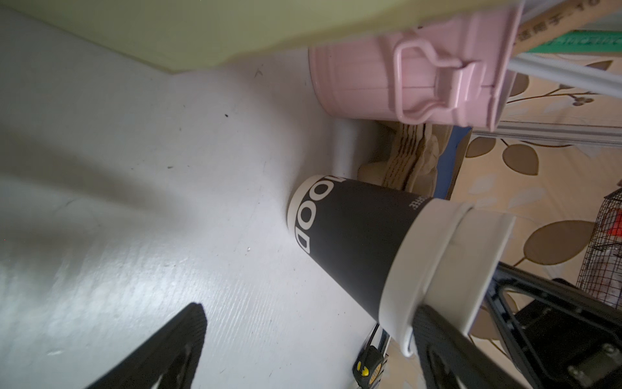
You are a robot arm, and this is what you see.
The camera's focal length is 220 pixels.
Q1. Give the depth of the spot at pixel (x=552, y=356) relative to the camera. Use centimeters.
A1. 13.5 cm, roughly.

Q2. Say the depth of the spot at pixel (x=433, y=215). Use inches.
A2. Depth: 4.4 in.

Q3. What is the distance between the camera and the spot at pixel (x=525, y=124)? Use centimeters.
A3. The spot at pixel (x=525, y=124) sits about 59.7 cm away.

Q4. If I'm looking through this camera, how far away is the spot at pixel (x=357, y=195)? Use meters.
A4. It's about 0.144 m away.

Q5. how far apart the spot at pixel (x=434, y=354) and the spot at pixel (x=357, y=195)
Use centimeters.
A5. It comes to 8.5 cm.

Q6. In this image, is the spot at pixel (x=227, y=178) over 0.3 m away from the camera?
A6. no

